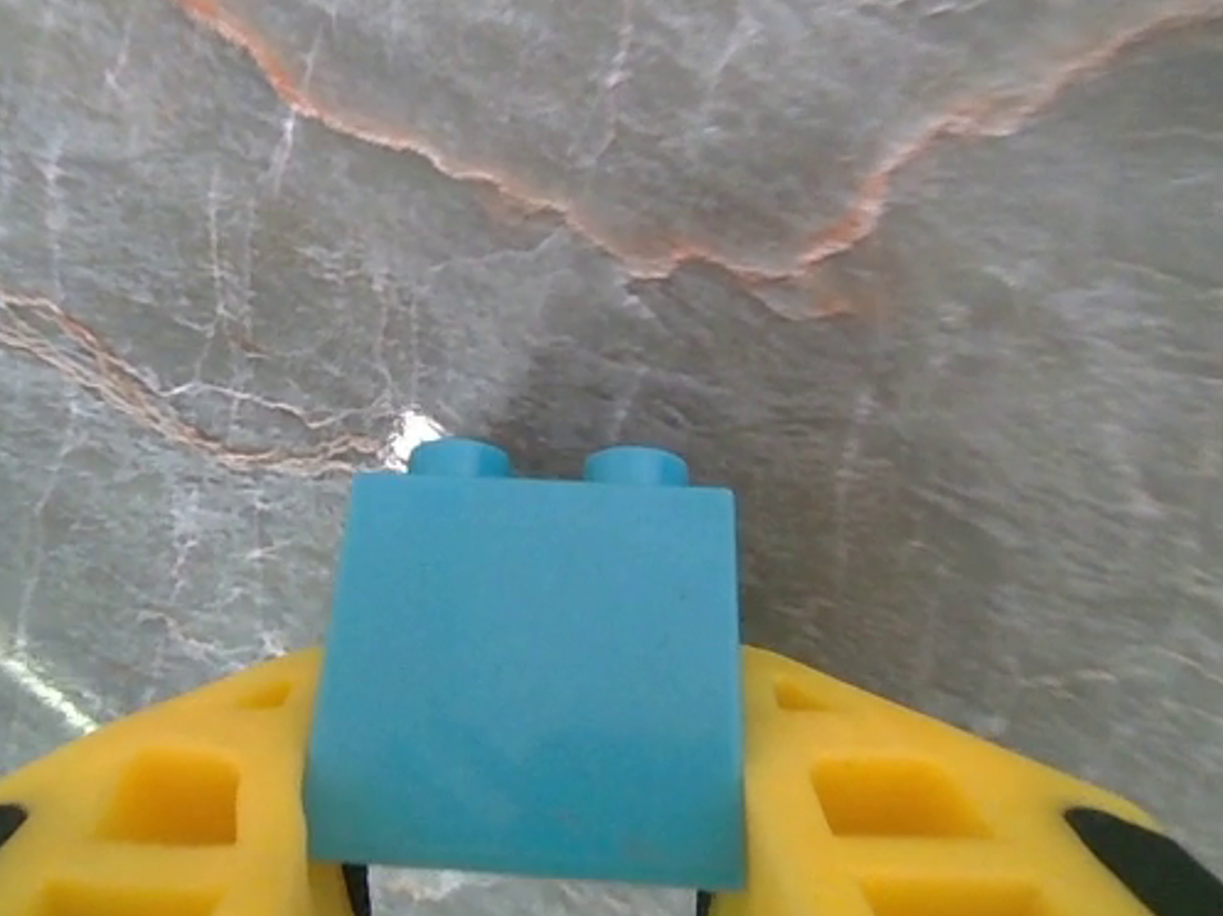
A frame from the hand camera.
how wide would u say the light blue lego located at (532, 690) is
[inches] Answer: I'd put it at 1.2 in.
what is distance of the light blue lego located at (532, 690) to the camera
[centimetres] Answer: 7.0 cm or so.
